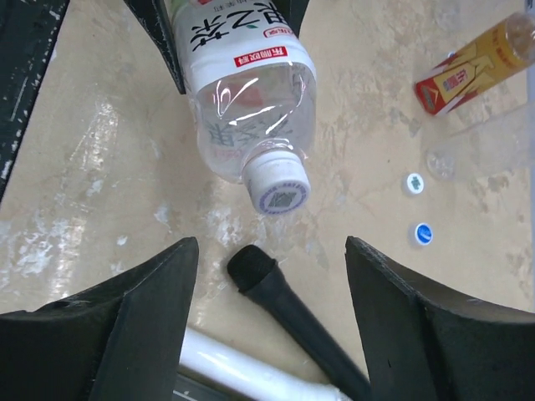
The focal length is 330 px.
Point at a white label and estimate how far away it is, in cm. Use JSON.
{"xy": [226, 38], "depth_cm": 17.2}
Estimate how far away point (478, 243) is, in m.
0.48
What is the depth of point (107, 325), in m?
0.07
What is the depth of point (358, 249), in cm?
12.6
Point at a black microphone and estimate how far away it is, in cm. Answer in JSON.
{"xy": [257, 275], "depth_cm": 31.8}
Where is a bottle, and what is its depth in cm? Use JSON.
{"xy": [249, 73], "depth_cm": 16.1}
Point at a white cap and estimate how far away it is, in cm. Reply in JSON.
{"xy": [276, 180], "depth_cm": 14.8}
